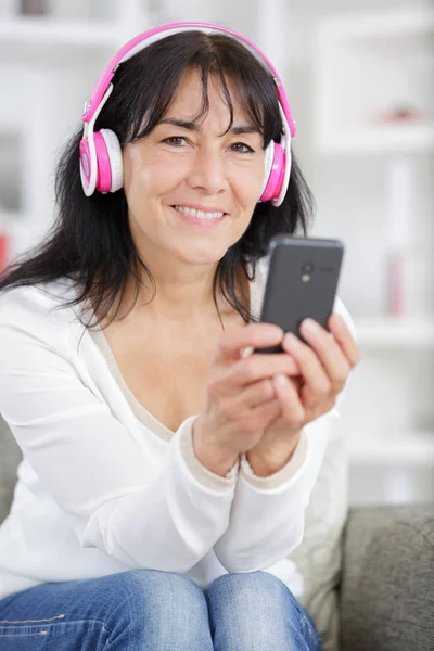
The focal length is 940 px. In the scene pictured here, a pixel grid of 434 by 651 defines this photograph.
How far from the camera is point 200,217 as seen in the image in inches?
47.8

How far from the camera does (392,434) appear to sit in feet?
9.14

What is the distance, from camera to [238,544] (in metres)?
1.11

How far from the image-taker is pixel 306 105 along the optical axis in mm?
2812

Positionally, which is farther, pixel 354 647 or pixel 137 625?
pixel 354 647

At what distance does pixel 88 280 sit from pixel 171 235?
184 mm

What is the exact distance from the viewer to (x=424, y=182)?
9.29ft

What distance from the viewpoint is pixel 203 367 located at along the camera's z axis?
4.46 feet

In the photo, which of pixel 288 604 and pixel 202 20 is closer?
pixel 288 604

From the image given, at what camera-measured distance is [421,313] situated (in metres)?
2.76

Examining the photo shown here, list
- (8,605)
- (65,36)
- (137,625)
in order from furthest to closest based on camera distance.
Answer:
(65,36)
(8,605)
(137,625)

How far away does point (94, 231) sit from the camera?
1346mm

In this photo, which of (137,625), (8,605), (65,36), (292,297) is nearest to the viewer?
(292,297)

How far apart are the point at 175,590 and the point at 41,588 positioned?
24cm

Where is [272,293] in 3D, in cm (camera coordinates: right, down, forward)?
(5, -3, 87)

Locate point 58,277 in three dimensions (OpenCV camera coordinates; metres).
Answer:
(-0.23, -0.07, 1.35)

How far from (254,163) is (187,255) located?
15 centimetres

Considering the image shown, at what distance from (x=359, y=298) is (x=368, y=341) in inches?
8.3

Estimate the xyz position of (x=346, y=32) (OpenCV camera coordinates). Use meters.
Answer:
(0.36, -0.81, 2.60)

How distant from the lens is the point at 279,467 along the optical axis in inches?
40.2

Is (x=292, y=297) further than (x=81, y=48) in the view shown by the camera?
No

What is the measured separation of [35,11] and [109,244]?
1.49 m

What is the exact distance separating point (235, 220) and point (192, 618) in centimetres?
51
